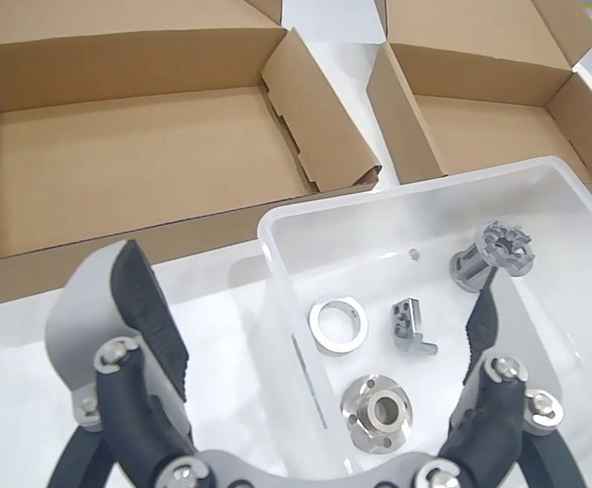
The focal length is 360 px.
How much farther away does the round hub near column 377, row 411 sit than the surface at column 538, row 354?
Around 0.17 m deeper.
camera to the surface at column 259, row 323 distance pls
About 0.29 m.
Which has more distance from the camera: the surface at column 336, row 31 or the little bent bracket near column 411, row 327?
The more distant is the surface at column 336, row 31.
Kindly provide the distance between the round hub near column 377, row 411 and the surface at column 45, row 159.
I'd say 0.37 m.
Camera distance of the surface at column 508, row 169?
I'd say 0.30 m.
